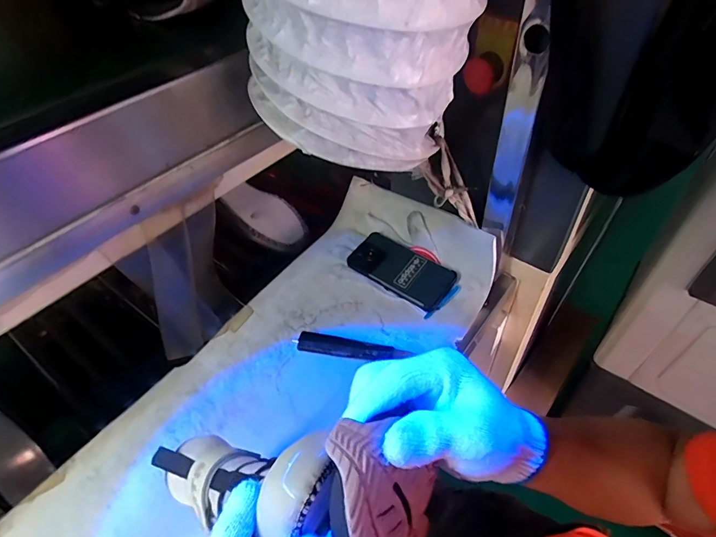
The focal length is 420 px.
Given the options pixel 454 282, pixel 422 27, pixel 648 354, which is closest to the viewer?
pixel 422 27

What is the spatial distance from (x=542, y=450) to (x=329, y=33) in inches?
14.36

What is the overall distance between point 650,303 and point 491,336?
28.6 cm

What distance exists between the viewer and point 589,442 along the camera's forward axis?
0.348m

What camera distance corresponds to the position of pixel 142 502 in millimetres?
492

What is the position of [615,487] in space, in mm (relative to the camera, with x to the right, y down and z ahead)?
(235, 200, 359)

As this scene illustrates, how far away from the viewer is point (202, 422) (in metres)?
0.540

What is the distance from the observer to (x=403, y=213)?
70.1 centimetres

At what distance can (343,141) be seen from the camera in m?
0.414

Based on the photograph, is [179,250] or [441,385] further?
[179,250]

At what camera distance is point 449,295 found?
0.629m

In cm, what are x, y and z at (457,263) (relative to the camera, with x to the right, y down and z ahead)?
(15.5, -0.8, 63.4)

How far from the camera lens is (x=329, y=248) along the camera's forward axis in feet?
2.337

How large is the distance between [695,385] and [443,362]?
650mm

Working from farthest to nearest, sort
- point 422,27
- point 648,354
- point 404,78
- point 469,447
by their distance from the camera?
point 648,354 → point 404,78 → point 422,27 → point 469,447

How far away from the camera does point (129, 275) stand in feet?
1.616

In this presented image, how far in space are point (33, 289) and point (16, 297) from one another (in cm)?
1.4

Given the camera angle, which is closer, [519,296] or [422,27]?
[422,27]

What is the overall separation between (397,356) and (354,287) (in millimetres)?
137

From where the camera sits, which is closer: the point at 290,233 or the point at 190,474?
the point at 190,474

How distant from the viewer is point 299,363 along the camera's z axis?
0.580 m

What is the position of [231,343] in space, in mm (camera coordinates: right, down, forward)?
(-173, 105, 608)

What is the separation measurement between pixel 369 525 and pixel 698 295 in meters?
0.587
